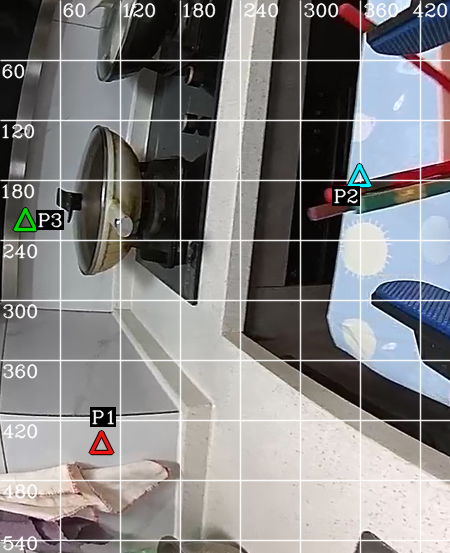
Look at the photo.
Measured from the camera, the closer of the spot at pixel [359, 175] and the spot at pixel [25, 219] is the spot at pixel [359, 175].
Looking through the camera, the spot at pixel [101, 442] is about 0.678m away.
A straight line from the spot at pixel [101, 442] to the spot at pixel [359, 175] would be 0.571m long.
